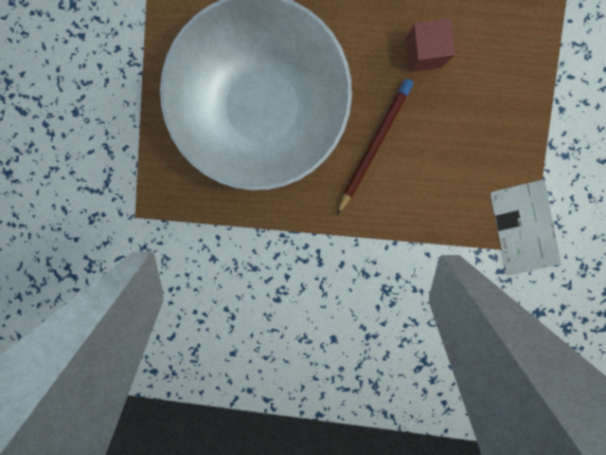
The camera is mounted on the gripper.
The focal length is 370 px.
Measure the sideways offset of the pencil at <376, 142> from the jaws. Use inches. 2.9in right
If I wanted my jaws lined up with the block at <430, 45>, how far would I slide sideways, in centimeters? 11.5cm right
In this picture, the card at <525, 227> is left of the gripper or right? Right
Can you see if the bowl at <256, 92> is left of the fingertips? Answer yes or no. Yes
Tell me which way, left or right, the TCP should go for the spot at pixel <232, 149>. Left
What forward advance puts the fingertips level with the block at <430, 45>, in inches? ~11.1in
